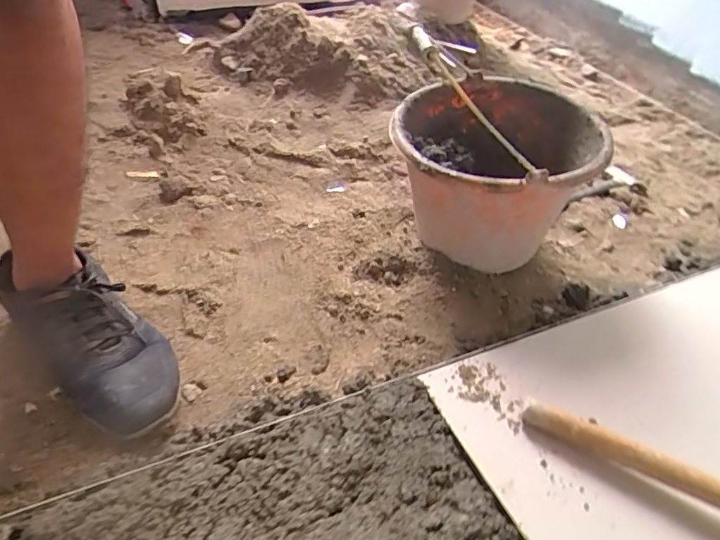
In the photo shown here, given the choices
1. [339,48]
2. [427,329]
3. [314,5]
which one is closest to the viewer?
[427,329]

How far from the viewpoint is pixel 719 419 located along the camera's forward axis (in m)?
0.89

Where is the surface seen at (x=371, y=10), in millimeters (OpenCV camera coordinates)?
(24, -540, 1108)

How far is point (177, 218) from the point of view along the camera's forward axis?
2.606ft

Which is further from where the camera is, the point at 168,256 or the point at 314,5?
the point at 314,5

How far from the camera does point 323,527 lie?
44.2 centimetres

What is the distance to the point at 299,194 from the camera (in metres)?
0.85

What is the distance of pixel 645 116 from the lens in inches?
45.77

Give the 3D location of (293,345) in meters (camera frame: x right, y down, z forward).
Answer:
(-0.081, 0.092, 0.650)

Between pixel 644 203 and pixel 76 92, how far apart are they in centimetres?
89.0

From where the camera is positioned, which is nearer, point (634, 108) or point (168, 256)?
point (168, 256)

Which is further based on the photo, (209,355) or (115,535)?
(209,355)

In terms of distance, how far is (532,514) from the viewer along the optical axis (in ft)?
1.56

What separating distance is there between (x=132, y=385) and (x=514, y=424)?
386 millimetres

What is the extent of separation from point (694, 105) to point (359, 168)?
749 mm

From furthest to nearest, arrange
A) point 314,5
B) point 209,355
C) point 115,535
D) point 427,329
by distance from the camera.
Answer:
1. point 314,5
2. point 427,329
3. point 209,355
4. point 115,535

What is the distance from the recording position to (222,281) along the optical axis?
2.291ft

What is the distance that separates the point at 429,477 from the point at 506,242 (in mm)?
321

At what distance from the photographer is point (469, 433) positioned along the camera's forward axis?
52.6cm

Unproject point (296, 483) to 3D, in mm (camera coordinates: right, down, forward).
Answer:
(-56, 187, 466)

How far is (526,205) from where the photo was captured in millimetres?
618

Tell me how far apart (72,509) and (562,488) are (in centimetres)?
42.8

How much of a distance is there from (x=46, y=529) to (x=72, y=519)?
0.02m
